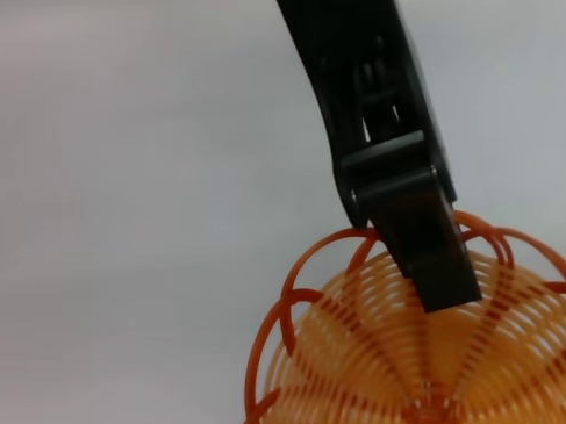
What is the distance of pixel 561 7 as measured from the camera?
0.475 metres

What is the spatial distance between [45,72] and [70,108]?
0.029 m

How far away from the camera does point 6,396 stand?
334 millimetres

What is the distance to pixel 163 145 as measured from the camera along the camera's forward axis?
15.90 inches

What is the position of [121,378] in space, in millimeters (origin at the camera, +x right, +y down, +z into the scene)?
(-77, 79, 342)

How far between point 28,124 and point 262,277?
159mm

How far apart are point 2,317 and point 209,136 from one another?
0.478 feet

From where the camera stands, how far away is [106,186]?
389 millimetres

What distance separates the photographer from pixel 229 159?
1.318ft

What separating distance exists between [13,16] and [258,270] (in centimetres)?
22.4

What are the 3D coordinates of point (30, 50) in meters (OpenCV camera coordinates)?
(-0.149, -0.096, 0.427)

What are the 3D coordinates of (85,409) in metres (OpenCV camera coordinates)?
(-0.092, 0.092, 0.334)

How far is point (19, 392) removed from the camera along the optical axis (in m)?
0.336

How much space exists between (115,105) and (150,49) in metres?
0.043

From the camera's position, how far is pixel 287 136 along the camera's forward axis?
0.411 metres

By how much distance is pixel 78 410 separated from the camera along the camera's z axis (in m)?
0.333

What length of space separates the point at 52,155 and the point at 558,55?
31.0cm

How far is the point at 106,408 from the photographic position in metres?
0.335
